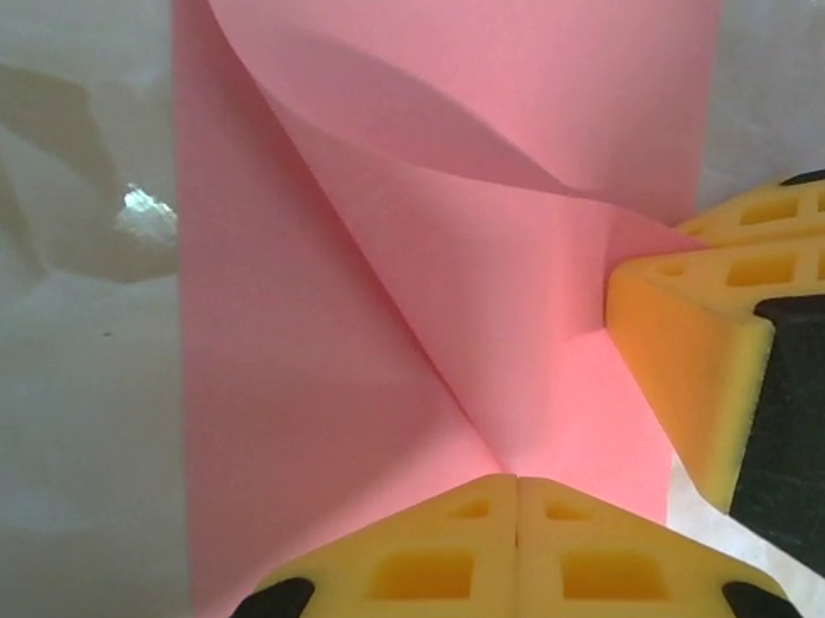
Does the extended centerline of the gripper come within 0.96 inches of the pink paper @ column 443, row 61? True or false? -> False.
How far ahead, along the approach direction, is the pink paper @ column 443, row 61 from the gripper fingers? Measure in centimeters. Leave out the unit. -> 2.9
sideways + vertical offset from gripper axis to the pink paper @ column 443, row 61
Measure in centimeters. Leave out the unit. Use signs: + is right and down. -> (-1.1, -5.7)
